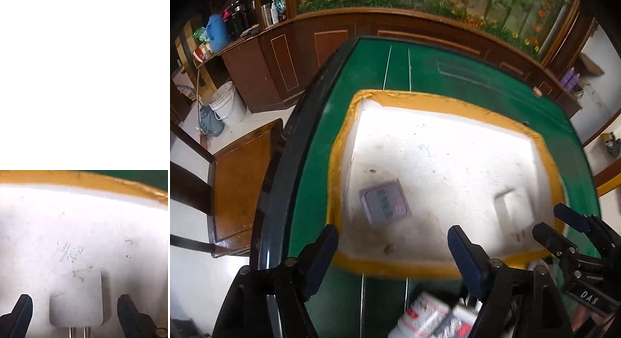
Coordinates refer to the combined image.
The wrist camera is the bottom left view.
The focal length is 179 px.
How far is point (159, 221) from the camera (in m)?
0.176
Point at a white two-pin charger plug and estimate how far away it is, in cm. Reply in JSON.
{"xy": [76, 302], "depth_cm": 13.6}
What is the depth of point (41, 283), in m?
0.175
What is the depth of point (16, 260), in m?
0.192
